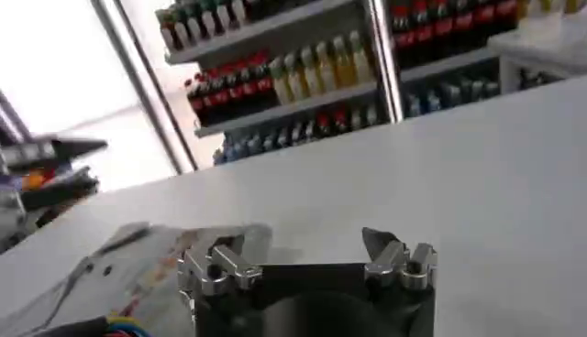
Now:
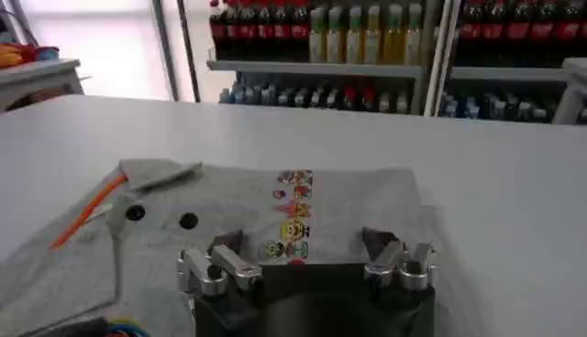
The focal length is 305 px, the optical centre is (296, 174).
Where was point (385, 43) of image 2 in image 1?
[339, 70]
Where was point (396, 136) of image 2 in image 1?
[340, 152]
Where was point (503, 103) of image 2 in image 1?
[458, 88]
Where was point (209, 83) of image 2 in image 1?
[202, 150]
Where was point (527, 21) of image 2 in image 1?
[450, 16]
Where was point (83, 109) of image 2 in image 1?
[101, 204]
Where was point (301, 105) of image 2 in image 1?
[285, 144]
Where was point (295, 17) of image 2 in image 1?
[257, 73]
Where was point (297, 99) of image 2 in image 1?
[280, 140]
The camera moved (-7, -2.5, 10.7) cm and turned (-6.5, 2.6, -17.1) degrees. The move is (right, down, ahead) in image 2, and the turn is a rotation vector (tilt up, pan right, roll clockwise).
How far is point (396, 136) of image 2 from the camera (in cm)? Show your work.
In image 1: (340, 152)
Lens distortion: small
Corrected for the turn = (340, 152) rotated by (6.5, -2.6, 17.1) degrees = (336, 130)
Shift in x = 336 - 396 = -60 px
Pixels from centre = 336 - 296 = 40 px
Depth = (focal length * move right - pixels from centre * move ahead) / shift = (305 * (-7) - 40 * 10.7) / (-60) = (-2135 - 428) / (-60) = -2563 / (-60) = 42.7 cm
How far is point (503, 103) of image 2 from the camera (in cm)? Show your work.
In image 1: (458, 88)
Lens distortion: small
Corrected for the turn = (458, 88) rotated by (6.5, -2.6, 17.1) degrees = (468, 103)
Shift in x = 468 - 503 = -35 px
Pixels from centre = 468 - 296 = 172 px
Depth = (focal length * move right - pixels from centre * move ahead) / shift = (305 * (-7) - 172 * 10.7) / (-35) = (-2135 - 1840.4) / (-35) = -3975.4 / (-35) = 113.6 cm
